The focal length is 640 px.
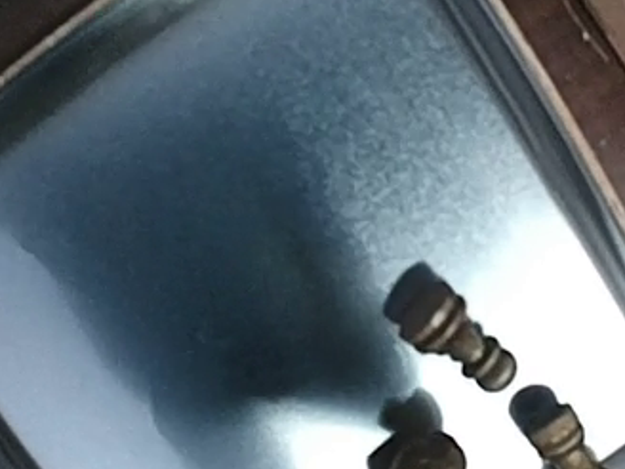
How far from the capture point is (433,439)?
0.433 ft

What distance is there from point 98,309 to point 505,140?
10.3 centimetres

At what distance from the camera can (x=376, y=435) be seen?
14.6cm

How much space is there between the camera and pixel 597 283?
0.467ft

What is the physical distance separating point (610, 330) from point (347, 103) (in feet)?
0.27

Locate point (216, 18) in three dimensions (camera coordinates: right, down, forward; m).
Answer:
(-0.023, -0.050, 0.143)

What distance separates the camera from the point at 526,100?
5.53 inches

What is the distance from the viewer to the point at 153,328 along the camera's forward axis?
0.15 meters

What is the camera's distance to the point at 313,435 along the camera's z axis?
147mm

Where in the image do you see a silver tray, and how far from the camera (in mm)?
(195, 199), 145 mm

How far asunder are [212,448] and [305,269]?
4.9 centimetres

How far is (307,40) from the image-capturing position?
0.467ft

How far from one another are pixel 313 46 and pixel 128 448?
10.5 cm

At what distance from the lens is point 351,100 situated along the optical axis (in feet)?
0.47

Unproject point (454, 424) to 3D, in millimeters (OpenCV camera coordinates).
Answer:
(33, 45, 145)
